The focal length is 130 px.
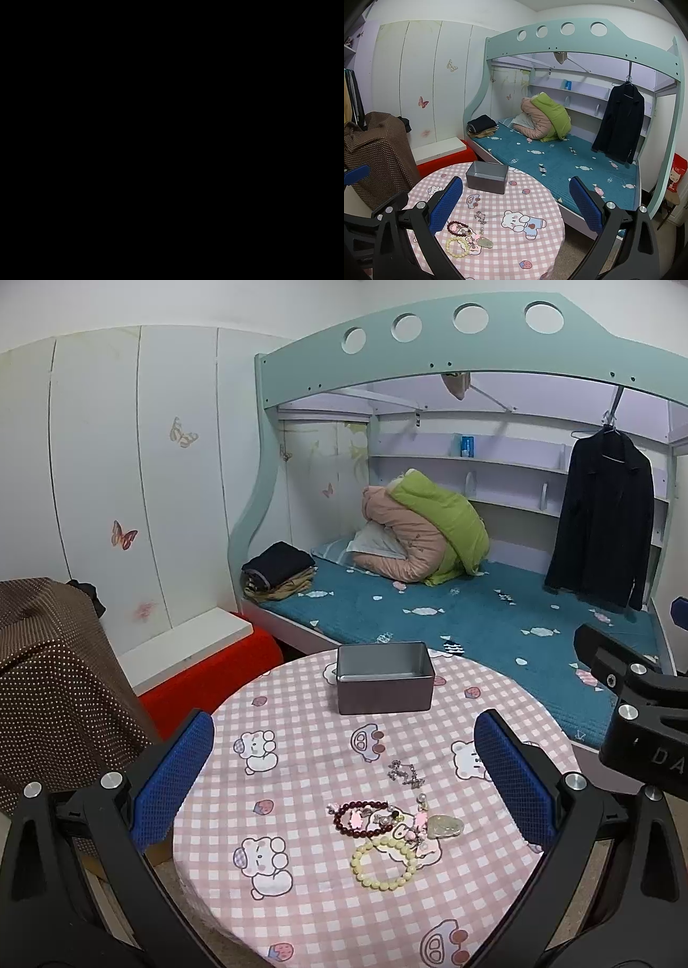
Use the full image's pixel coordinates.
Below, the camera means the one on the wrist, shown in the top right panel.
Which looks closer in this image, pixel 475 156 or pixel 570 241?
pixel 570 241

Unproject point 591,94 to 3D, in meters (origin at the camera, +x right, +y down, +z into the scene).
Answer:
(0.975, -0.597, 1.448)

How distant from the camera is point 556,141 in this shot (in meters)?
1.565

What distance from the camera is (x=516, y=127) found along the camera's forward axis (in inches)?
67.04

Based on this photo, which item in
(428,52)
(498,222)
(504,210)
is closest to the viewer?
(498,222)

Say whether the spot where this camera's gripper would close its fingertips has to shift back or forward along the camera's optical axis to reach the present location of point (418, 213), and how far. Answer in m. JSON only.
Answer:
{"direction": "back", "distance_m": 0.074}

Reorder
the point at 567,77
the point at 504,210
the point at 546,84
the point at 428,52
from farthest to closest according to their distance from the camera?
the point at 546,84 > the point at 567,77 > the point at 428,52 > the point at 504,210

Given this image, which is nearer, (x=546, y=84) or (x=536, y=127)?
(x=536, y=127)

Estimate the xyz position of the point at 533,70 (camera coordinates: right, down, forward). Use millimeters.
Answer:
(291, -1161, 1987)

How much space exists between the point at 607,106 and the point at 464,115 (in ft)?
5.494

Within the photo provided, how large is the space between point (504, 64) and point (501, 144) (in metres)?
1.114

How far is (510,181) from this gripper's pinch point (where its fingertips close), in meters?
0.408

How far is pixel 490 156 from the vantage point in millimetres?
1259

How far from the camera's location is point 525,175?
0.556m

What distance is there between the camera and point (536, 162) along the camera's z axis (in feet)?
3.738

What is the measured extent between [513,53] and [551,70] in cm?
95.5

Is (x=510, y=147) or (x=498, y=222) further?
(x=510, y=147)

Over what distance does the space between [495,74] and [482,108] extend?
495mm

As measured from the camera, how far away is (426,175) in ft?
3.485

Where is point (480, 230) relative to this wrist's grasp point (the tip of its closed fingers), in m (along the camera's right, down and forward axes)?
(-0.103, 0.222, 0.177)

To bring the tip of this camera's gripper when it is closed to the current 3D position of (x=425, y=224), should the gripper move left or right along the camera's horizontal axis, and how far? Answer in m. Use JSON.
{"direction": "left", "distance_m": 0.051}

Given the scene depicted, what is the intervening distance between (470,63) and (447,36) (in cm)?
46.7

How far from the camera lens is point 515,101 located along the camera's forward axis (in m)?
2.032

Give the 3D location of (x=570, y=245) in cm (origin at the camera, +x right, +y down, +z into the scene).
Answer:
(44.9, 87.5, 77.0)

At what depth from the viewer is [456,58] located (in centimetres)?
117.6

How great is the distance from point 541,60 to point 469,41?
3.829 feet

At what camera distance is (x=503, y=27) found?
135.5cm
